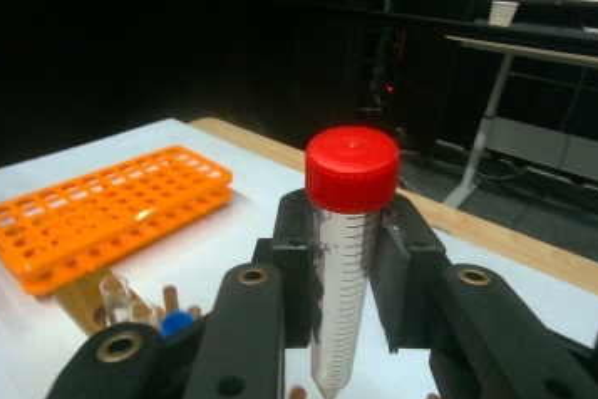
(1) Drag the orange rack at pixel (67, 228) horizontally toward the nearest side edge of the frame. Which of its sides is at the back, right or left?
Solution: Right.
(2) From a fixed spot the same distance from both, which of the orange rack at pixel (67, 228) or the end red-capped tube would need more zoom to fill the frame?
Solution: The end red-capped tube.
